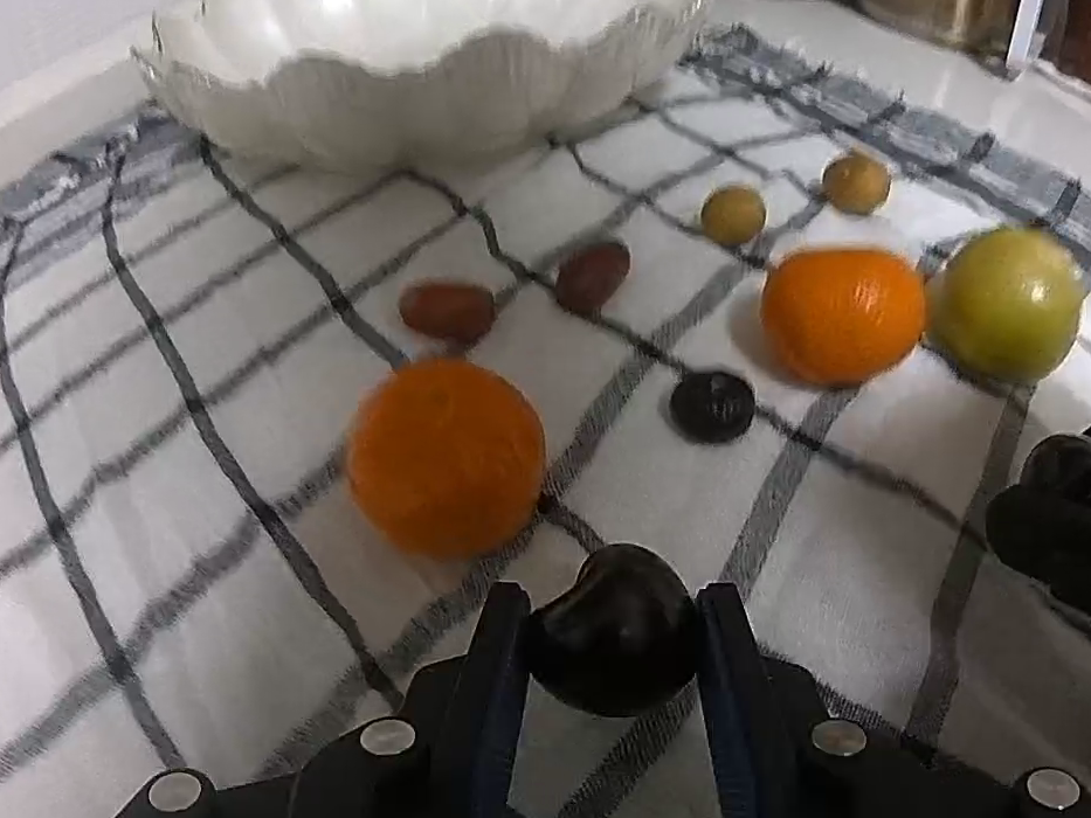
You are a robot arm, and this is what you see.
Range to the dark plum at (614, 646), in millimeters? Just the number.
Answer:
105
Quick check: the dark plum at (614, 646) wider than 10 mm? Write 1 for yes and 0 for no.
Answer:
1
